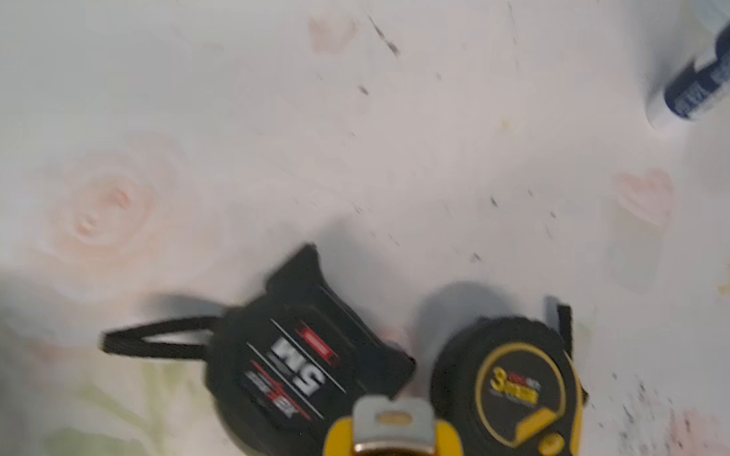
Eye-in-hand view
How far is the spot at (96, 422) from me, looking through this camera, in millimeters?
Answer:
Around 189 millimeters.
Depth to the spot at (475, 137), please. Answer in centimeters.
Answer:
Around 25.9 centimeters.
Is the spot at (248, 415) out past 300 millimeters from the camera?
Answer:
No.
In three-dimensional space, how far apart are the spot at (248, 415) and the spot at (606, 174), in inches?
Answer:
Around 8.8 inches.
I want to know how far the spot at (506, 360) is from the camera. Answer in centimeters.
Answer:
Around 17.6 centimeters.
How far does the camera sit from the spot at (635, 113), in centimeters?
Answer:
Around 27.4 centimeters.
